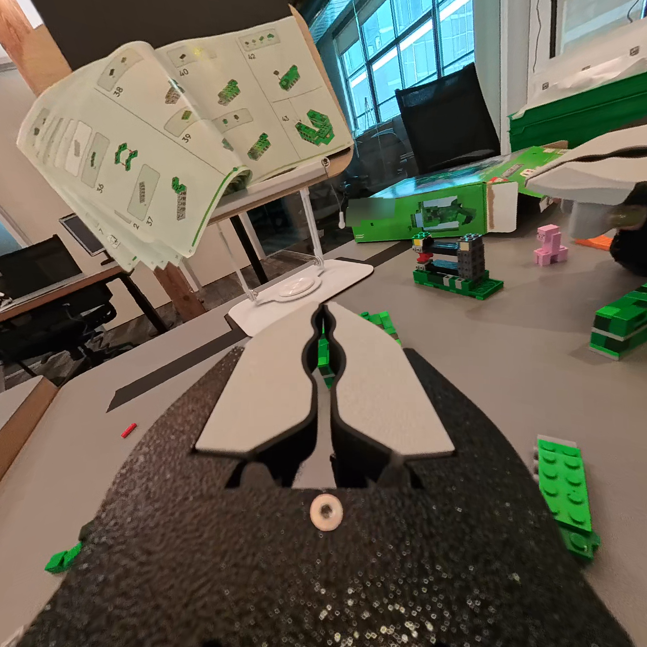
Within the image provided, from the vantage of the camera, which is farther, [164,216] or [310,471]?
[164,216]

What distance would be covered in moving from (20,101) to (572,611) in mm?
4149

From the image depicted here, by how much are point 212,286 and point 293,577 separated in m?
3.740

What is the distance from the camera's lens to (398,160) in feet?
11.236

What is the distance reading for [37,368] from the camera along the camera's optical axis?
2761mm

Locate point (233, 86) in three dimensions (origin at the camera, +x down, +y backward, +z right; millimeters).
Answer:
(-297, -341, -113)

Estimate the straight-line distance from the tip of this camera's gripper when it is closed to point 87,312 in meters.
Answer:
2.436

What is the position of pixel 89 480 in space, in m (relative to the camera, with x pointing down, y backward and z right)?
(0.137, -0.236, -0.204)

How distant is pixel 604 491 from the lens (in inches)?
4.93

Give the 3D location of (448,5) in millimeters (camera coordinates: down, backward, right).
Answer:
(-4246, -3625, 1663)

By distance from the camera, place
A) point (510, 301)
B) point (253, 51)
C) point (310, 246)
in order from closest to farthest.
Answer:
point (510, 301), point (253, 51), point (310, 246)

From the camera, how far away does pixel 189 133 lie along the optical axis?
27.8 centimetres

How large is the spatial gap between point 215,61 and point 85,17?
12.8cm

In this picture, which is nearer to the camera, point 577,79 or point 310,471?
point 310,471

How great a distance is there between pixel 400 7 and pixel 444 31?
89.5 cm

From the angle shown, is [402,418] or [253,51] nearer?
[402,418]

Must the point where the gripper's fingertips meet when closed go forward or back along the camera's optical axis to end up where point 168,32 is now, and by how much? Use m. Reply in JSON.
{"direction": "forward", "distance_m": 0.172}

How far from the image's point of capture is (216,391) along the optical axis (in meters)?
0.079

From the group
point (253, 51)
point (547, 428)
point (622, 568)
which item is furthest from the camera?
point (253, 51)

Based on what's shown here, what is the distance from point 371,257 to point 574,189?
0.318m

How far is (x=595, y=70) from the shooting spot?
44.5cm

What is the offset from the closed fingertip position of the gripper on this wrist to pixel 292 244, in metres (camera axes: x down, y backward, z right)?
(-1.154, -3.850, -0.459)

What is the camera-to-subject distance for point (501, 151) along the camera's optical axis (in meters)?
3.555

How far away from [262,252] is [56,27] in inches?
144.21

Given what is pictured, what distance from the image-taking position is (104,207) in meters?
0.298

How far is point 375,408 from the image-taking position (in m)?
0.074

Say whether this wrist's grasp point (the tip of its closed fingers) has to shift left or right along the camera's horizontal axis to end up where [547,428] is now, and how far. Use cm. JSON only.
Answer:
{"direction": "right", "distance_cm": 12.8}
